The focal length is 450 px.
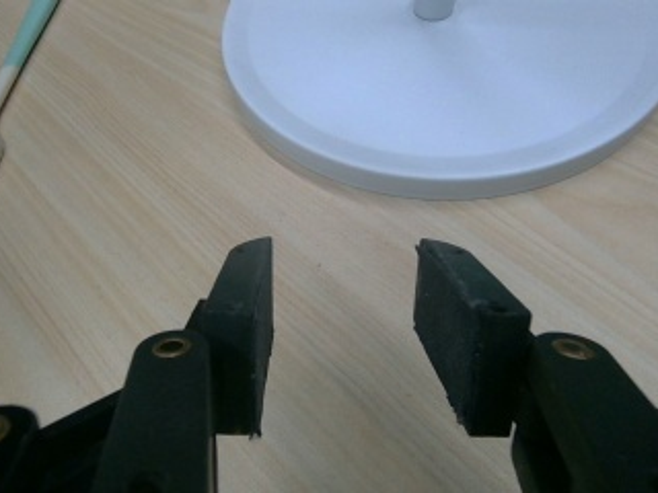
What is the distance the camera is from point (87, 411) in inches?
2.54

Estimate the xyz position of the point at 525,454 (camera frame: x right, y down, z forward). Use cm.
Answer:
(3.1, 3.3, 7.2)

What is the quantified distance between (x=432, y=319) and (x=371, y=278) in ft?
0.224

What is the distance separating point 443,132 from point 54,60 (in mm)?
214

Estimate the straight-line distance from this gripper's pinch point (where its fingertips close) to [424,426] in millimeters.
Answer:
60

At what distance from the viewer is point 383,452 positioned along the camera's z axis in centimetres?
13.5

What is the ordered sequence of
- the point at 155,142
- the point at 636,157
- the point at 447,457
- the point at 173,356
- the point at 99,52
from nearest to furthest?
the point at 173,356 → the point at 447,457 → the point at 636,157 → the point at 155,142 → the point at 99,52

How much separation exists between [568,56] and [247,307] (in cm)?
19.1

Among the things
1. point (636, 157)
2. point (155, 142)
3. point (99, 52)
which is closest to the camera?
point (636, 157)

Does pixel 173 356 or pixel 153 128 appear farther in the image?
pixel 153 128

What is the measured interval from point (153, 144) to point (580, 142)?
178 mm

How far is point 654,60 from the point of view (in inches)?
7.40

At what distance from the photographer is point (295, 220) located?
0.177 metres

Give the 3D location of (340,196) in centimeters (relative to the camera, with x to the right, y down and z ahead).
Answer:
(0.4, -2.0, 18.1)

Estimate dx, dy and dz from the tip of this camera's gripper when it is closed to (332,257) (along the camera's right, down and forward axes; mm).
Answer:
(-2, -2, 55)

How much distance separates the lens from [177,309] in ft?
0.529

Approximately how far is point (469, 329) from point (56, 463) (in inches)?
2.59

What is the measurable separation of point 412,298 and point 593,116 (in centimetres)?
10.2

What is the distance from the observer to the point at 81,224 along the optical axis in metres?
0.183

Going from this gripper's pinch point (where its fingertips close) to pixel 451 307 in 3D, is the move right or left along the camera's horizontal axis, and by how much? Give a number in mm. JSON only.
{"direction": "right", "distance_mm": 19}

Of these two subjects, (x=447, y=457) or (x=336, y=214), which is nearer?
(x=447, y=457)

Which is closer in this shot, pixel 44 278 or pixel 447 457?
pixel 447 457

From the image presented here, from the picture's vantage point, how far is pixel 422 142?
0.178 m

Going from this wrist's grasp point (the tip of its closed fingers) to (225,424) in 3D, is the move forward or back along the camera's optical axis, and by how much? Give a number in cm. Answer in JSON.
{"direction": "back", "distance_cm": 3.7}

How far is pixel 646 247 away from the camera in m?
0.161

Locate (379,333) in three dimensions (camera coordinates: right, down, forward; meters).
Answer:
(0.017, 0.030, 0.152)

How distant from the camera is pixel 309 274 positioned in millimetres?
165
